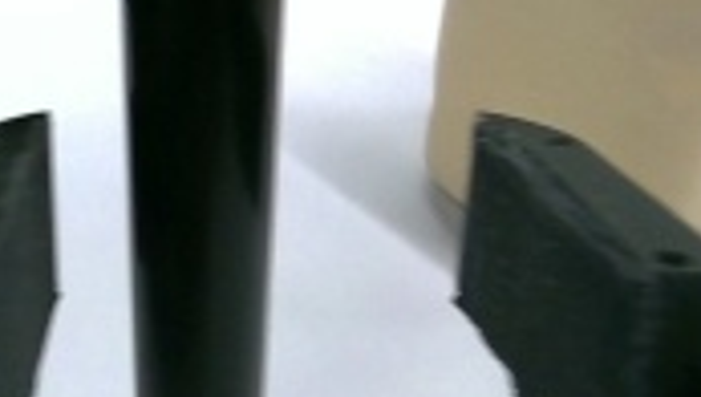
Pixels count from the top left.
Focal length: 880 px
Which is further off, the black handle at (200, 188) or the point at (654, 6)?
The point at (654, 6)

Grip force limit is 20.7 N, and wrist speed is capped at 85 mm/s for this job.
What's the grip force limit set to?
20.7 N

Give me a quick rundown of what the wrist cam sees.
A smooth black rod-like object stands upright in the frame between the dark gripper fingers, with a white surface behind it. A tan object with a rounded edge sits at the right, partly hidden by a finger and casting a soft grey shadow.

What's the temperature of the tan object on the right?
Can't tell from a photo.

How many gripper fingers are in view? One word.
Two

